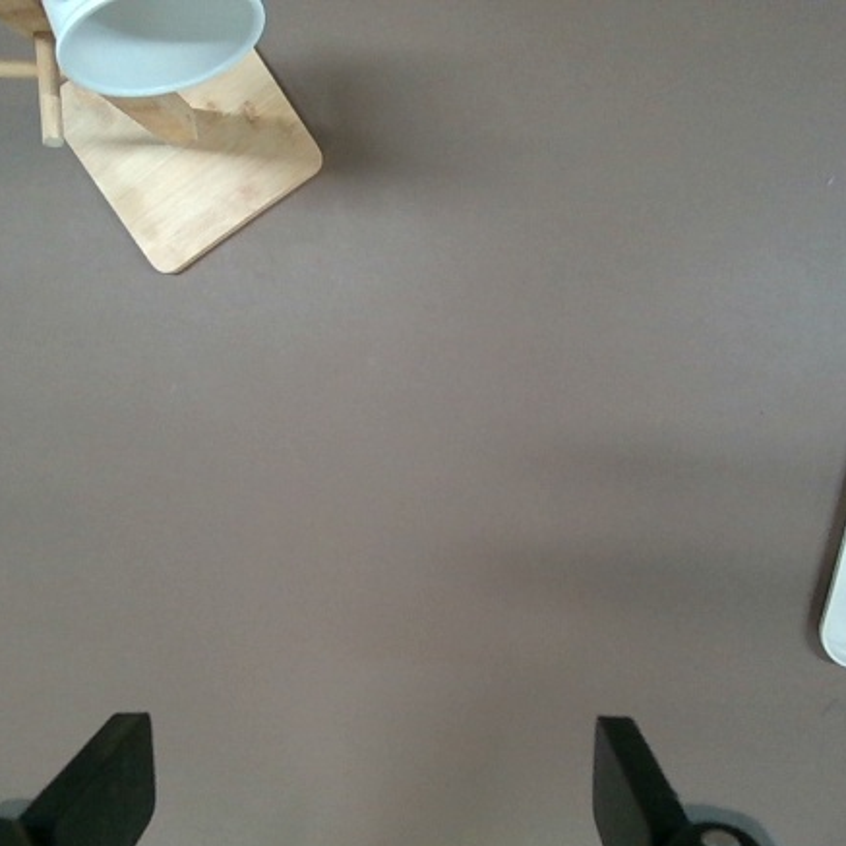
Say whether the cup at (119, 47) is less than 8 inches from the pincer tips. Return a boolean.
False
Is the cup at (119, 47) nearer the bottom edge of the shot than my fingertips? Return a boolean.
False
